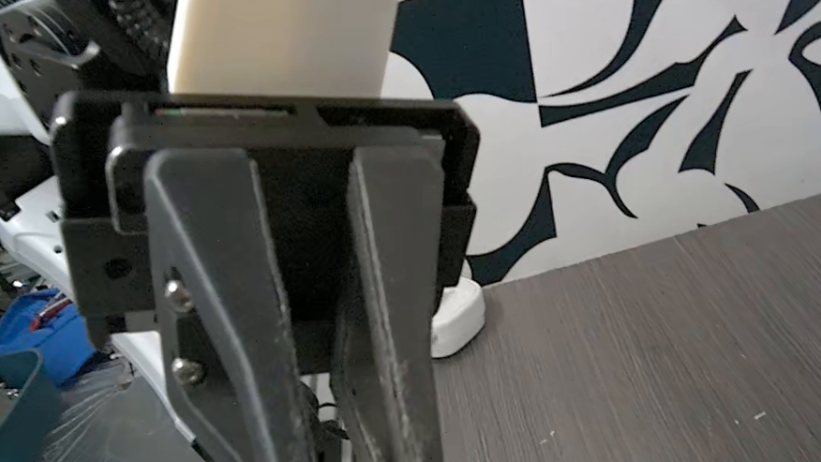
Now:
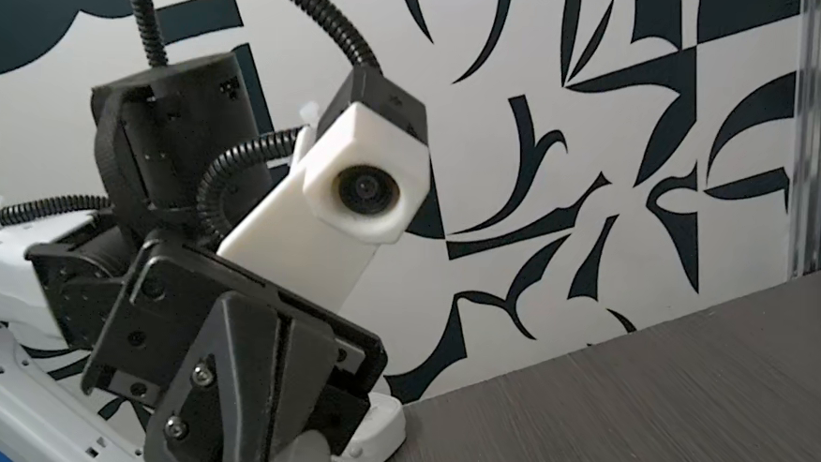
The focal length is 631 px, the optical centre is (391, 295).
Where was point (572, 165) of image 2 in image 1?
[698, 8]
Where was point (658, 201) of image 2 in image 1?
[805, 51]
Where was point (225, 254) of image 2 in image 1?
moved
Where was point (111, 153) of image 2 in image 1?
moved
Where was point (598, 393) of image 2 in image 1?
[705, 282]
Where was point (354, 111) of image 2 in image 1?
moved
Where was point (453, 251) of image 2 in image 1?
[546, 117]
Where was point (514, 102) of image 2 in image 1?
out of view
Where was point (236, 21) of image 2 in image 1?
out of view
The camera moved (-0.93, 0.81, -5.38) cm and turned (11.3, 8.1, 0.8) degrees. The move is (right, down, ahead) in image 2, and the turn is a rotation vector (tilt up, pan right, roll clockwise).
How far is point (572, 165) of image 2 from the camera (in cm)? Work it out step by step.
In image 1: (698, 8)
Lens distortion: small, but non-square pixels can throw off triangulation
Depth by eye ~ 76.0 cm
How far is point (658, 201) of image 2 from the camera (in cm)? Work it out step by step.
In image 1: (805, 51)
Lens distortion: small, but non-square pixels can throw off triangulation
Depth by eye ~ 79.7 cm
